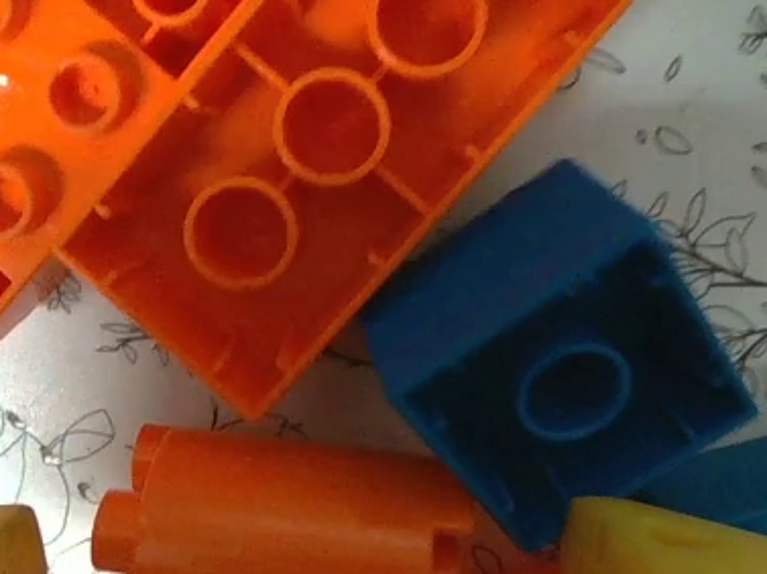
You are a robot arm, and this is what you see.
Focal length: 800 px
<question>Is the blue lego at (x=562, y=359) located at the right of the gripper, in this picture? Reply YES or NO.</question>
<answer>YES</answer>
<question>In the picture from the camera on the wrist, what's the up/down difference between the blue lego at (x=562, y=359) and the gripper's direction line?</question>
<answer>up 1.9 cm</answer>
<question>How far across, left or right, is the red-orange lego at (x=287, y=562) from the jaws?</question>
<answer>left 0.2 cm</answer>
